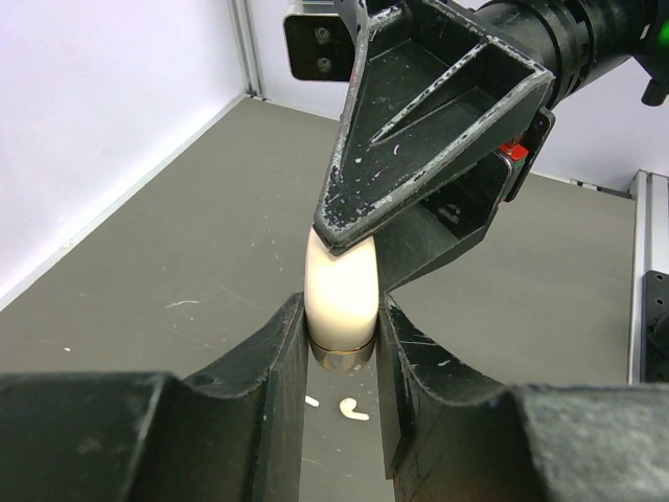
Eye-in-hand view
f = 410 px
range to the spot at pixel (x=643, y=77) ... 55.8 centimetres
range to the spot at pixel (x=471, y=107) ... 13.7 centimetres
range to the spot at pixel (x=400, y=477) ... 8.3 centimetres
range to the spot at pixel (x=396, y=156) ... 12.9 centimetres
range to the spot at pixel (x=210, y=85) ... 76.6 centimetres
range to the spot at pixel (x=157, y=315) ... 50.1 centimetres
